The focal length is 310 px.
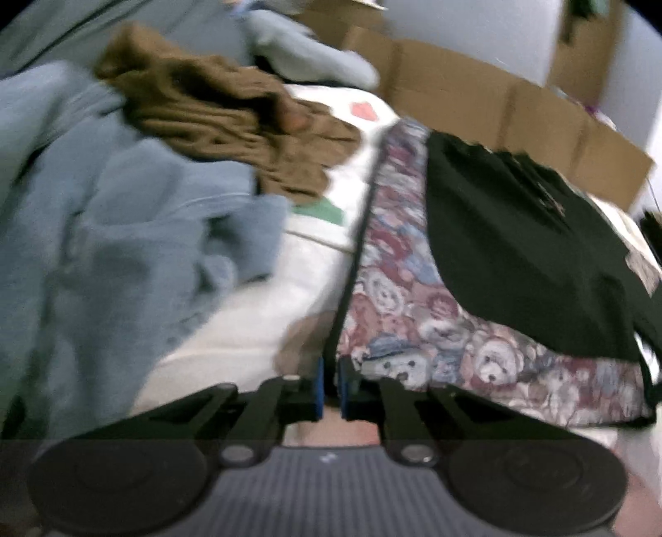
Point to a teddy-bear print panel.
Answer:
(414, 314)

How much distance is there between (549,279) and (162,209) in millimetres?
329

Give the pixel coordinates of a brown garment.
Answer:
(215,120)

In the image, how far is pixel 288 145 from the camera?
27.6cm

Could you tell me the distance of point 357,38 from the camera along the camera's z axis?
48.9cm

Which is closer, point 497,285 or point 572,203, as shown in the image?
point 497,285

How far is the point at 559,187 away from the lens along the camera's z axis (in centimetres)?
39.2

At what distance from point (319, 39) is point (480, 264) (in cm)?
61.6

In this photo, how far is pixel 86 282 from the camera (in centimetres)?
14.8

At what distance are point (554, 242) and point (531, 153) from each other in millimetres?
434

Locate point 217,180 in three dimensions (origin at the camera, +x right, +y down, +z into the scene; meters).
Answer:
(-0.075, -0.081, 0.206)

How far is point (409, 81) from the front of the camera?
0.554 meters

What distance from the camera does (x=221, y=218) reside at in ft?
0.696

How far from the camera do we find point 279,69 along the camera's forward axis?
439 mm

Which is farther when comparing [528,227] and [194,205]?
[528,227]

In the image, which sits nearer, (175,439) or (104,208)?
(175,439)

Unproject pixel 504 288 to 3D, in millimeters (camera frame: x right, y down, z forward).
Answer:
(159, -4, 234)

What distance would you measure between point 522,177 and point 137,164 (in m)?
0.486

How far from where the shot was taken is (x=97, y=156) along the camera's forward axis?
149 mm
